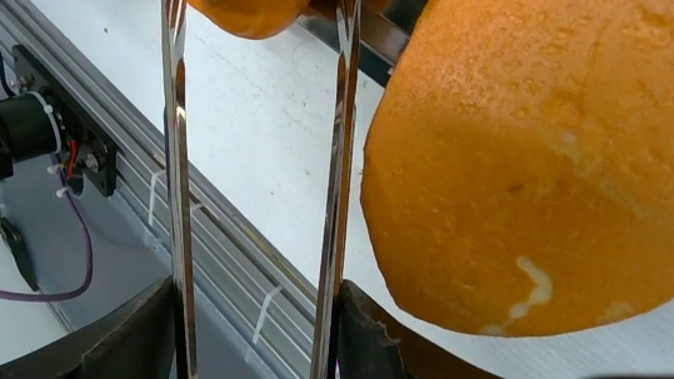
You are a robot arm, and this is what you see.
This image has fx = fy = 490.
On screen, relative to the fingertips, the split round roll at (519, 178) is higher.
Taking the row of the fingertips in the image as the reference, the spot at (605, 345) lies below it.
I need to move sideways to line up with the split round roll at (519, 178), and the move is 7 centimeters to the right.
